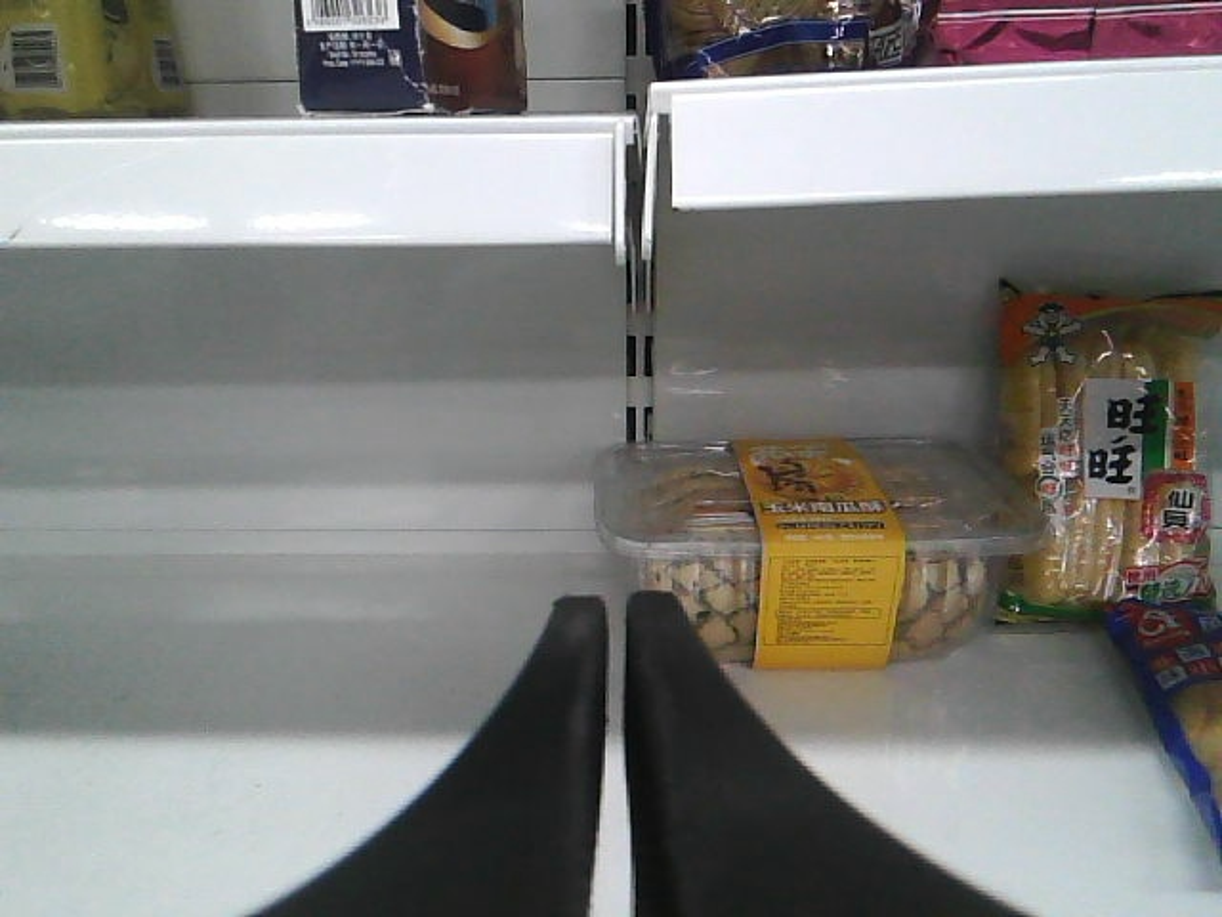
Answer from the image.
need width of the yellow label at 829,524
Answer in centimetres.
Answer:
6.9 centimetres.
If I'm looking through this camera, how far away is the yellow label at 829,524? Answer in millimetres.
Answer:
478 millimetres.
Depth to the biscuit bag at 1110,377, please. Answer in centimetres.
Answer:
55.0 centimetres.
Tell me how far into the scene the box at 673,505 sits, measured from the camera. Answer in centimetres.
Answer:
51.9 centimetres.
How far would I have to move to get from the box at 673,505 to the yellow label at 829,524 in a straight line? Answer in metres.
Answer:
0.087 metres.
